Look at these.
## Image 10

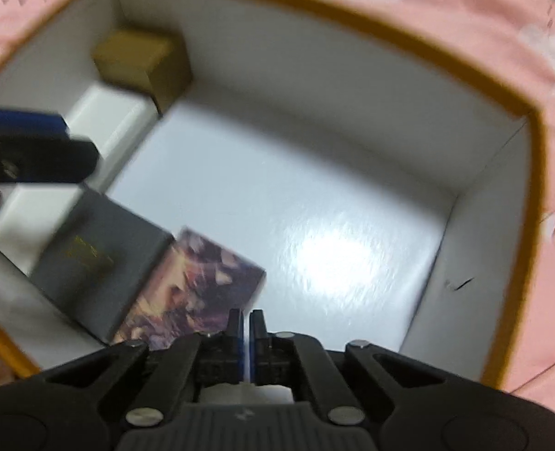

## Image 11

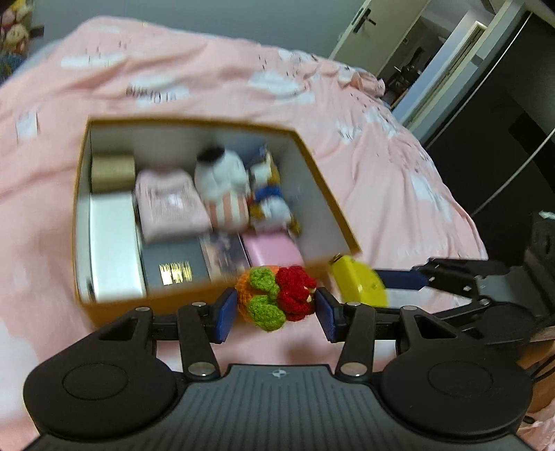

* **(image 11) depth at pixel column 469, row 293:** 0.163 m.
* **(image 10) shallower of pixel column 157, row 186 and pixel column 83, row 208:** Pixel column 83, row 208.
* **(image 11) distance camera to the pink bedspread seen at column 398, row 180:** 0.475 m.
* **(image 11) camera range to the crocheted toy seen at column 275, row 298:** 0.139 m.
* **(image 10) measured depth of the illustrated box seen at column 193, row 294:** 0.188 m.
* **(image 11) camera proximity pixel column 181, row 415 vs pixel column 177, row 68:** Pixel column 181, row 415.
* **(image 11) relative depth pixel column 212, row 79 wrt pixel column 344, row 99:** -0.378 m.
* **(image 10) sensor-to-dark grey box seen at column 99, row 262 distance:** 0.184 m.
